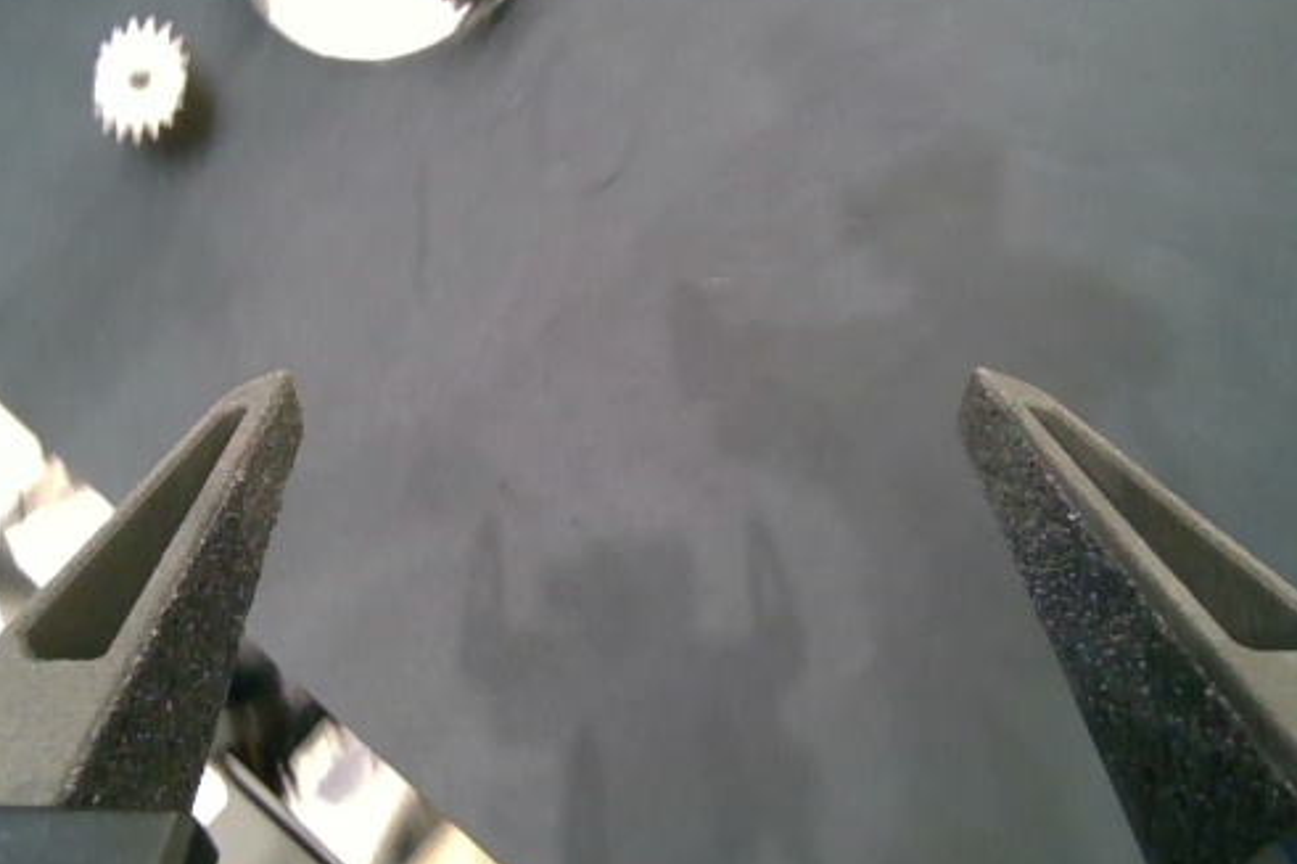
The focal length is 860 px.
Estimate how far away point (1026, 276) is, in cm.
33.1
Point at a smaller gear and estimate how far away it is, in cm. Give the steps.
Position in the image: (143, 54)
Endpoints: (96, 79), (186, 79)
Apparent size = 186 − 96 = 90 px
Physical size ≈ 3.8 cm
Distance from the camera = focal length × physical size ÷ apparent size = 860 × 3.8 ÷ 90 = 36.3 cm
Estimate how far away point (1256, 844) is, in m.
0.070
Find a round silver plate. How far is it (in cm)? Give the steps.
Position in the image: (365, 11)
Endpoints: (257, 10), (492, 10)
Apparent size = 492 − 257 = 235 px
Physical size ≈ 10.6 cm
Distance from the camera = focal length × physical size ÷ apparent size = 860 × 10.6 ÷ 235 = 38.8 cm
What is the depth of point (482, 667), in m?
0.342
